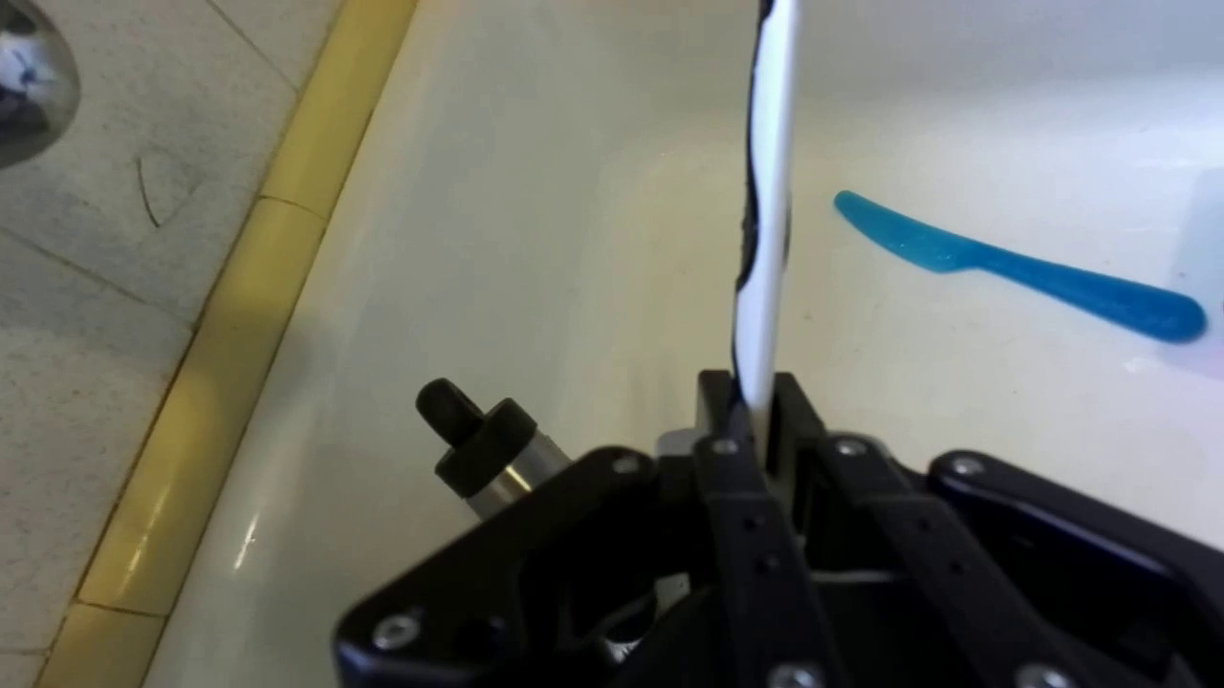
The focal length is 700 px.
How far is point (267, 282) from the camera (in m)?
0.266
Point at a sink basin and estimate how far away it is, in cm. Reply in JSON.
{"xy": [479, 238], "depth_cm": 33.8}
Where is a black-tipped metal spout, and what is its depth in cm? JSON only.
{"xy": [492, 449], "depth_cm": 23.2}
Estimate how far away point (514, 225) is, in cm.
36.1
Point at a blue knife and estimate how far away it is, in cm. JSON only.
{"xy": [1024, 268], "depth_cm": 34.4}
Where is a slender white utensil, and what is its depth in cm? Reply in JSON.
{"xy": [771, 190], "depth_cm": 14.3}
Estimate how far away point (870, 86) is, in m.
0.383
